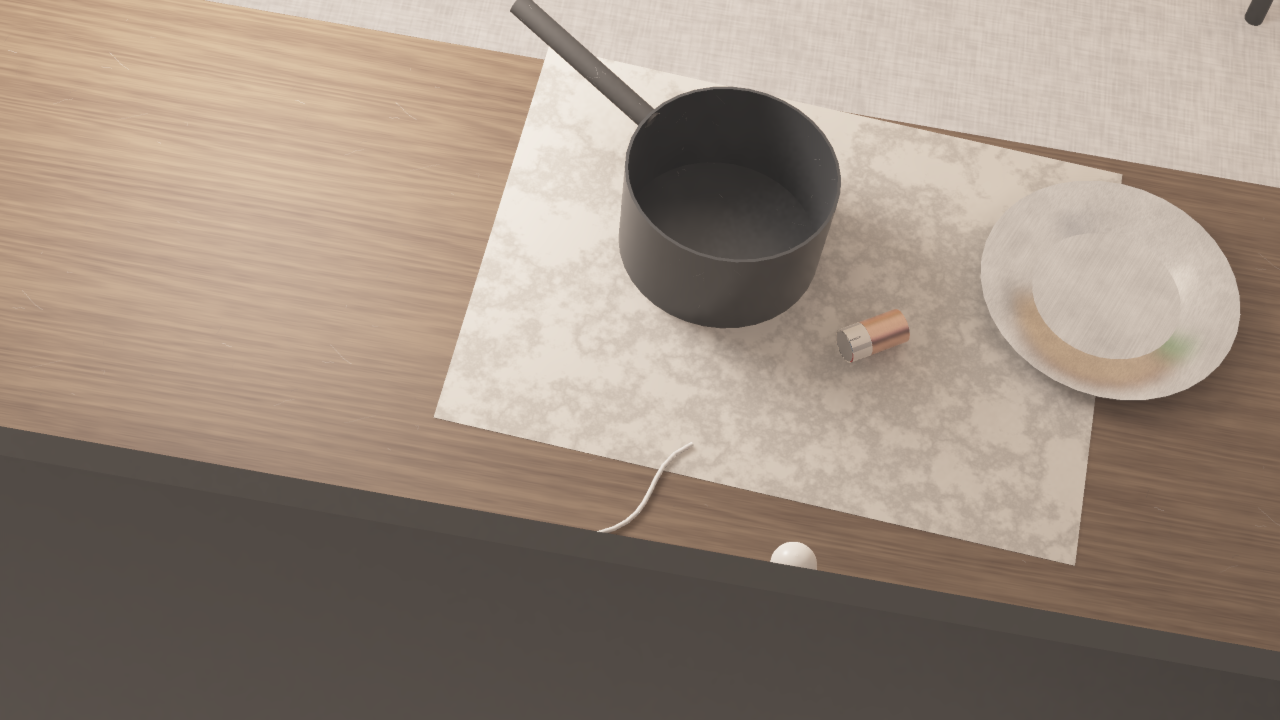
Query: Say the depth of the surface at (x=681, y=95). No need to be exact.
Result: 2.1 m
Query: Camera-to-plate at pixel (x=1110, y=290) range? No need to be exact.
Result: 2.1 m
Query: how far away is the battery at pixel (x=872, y=335) from the camera in this shot
No need to be exact.
Result: 2.0 m
